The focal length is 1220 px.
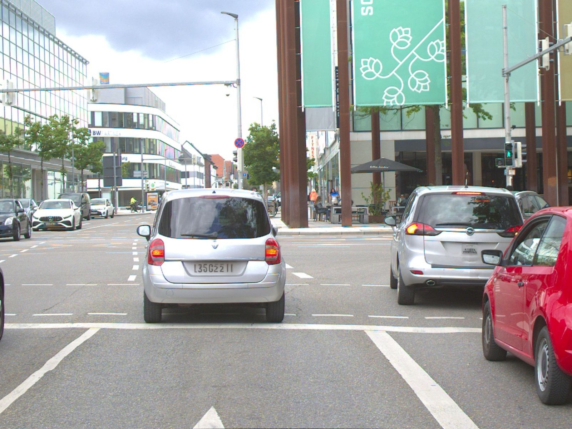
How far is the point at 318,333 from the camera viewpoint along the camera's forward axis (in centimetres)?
1365

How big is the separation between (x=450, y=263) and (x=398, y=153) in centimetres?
4863

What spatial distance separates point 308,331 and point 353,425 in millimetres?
5551

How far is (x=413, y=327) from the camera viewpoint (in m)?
14.6

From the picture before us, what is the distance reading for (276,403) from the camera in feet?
29.6

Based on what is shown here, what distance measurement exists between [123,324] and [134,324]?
0.12 meters

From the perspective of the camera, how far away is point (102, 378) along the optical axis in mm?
10344

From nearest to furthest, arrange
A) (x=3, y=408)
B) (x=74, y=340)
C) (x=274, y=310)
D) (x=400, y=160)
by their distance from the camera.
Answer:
(x=3, y=408) → (x=74, y=340) → (x=274, y=310) → (x=400, y=160)

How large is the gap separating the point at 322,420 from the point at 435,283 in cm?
809

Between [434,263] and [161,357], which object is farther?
[434,263]

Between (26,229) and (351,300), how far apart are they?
26409 mm

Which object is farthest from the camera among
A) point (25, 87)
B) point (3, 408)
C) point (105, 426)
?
point (25, 87)

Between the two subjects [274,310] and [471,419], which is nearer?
[471,419]

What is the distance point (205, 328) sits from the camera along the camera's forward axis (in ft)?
45.9

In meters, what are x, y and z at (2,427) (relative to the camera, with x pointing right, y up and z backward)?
(-1.83, -1.37, -7.92)

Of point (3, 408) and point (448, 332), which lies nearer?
point (3, 408)

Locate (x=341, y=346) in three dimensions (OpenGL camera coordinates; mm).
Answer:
(567, -1338, -12481)

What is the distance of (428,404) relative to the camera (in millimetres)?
9104

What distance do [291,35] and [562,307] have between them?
4695cm

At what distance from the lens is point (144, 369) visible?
423 inches

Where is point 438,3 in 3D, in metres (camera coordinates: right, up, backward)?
(5.89, 8.14, -47.48)

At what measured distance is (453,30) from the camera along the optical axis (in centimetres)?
4757

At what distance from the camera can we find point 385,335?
13637 millimetres
